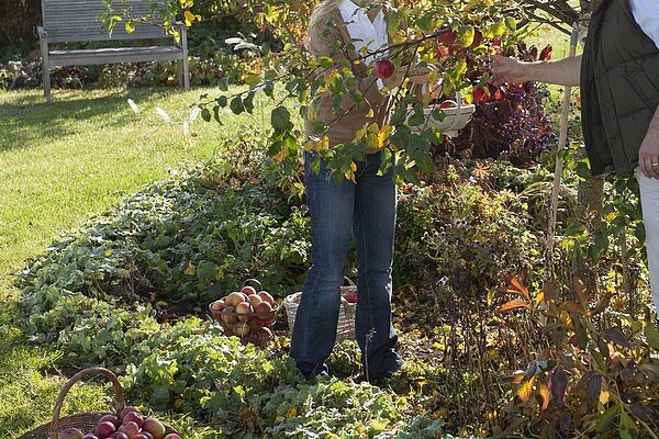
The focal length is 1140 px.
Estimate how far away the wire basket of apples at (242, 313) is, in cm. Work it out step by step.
Edge pixels: (224, 296), (267, 345)
Real span: about 27.7 cm
Span in the image = sqrt((267 - 224)^2 + (345 - 296)^2) = 65 px
Depth = focal length * real span / span in the image = 1140 * 27.7 / 65 = 485.8 cm
